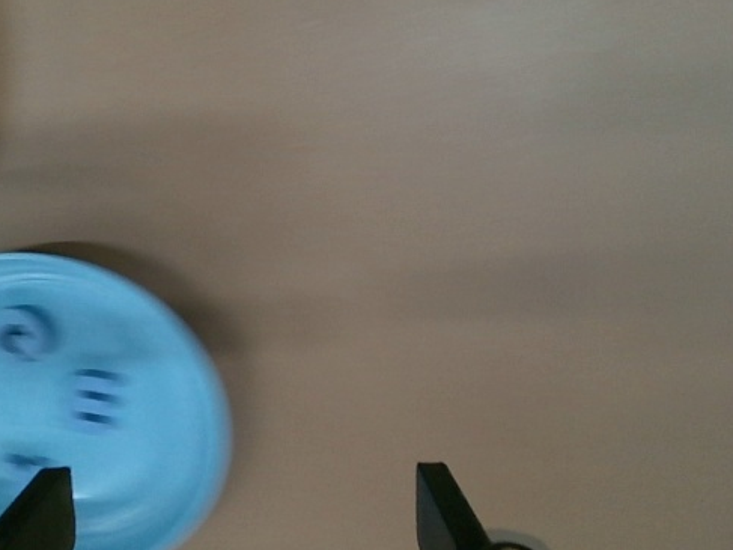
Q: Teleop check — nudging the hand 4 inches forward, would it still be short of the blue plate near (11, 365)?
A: yep
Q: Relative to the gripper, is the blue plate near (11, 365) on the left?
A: yep
